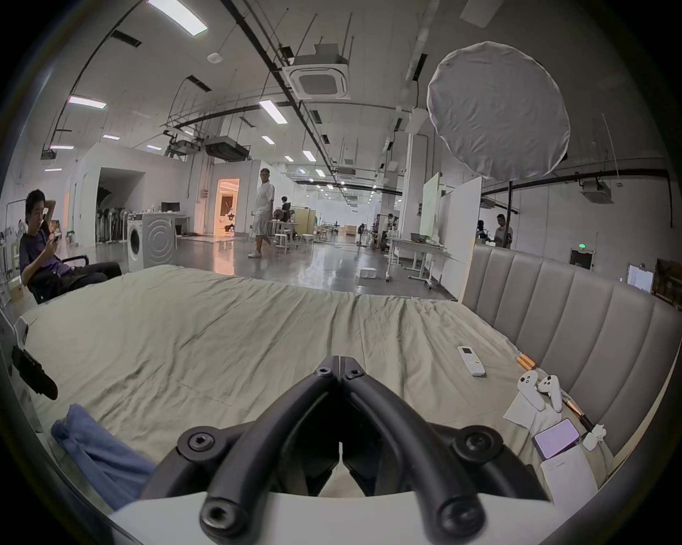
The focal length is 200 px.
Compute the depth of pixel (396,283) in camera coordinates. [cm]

~332 cm

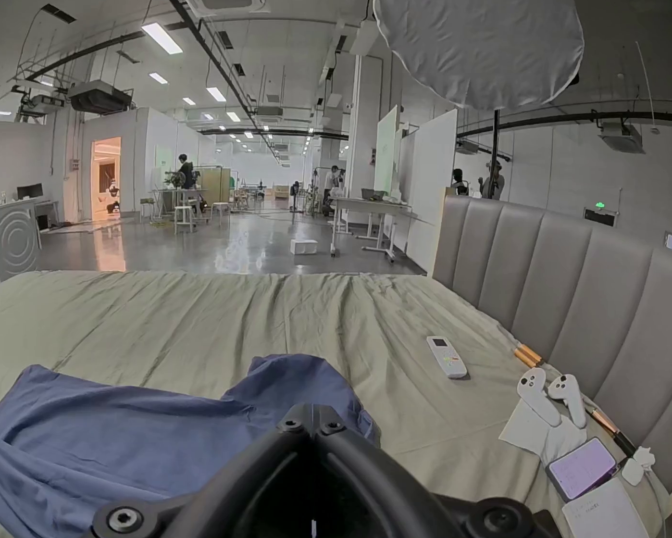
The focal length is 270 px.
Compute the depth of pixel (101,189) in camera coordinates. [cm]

~539 cm

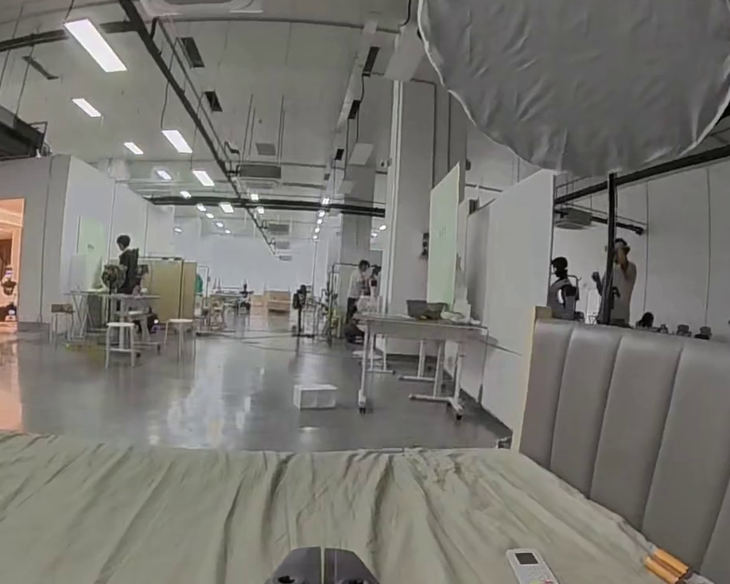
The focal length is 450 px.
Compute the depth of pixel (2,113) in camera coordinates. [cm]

~492 cm

